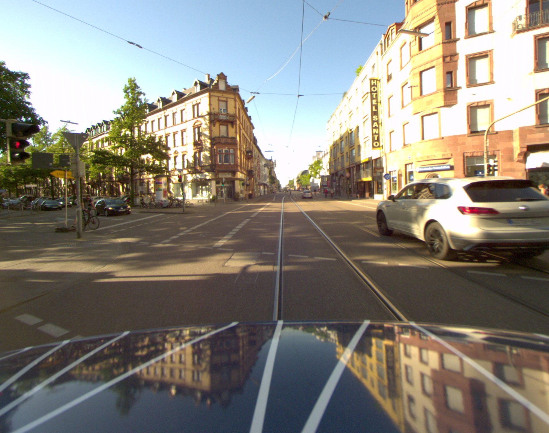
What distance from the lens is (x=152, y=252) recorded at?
7.85 metres

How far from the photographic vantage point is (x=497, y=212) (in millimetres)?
3791

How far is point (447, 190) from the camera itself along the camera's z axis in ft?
16.7

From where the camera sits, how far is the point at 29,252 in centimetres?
849

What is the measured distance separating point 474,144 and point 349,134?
24.3m

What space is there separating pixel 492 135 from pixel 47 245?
25557 millimetres

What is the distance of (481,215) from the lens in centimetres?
401

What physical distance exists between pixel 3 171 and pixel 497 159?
24877 mm

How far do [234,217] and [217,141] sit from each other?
73.8ft

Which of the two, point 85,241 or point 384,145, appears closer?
point 85,241

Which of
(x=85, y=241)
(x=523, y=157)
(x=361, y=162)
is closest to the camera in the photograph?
(x=85, y=241)

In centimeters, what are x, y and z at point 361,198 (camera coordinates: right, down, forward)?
(1215, -255, 3537)

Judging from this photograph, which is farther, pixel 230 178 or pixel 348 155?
pixel 348 155

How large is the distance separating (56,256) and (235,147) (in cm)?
3131

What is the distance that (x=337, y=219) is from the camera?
14.1 m

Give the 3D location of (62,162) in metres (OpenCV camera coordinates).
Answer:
(-7.96, -2.04, 9.65)

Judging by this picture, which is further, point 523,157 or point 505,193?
point 523,157

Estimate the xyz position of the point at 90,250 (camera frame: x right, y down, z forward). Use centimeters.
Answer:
(-591, 106, 850)

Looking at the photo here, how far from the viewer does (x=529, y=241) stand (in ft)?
11.0

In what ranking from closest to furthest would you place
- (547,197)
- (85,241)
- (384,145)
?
(547,197)
(85,241)
(384,145)

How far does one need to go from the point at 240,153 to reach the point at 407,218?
35554 mm

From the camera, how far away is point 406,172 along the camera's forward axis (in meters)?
22.9

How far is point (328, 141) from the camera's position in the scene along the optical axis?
60.0 meters
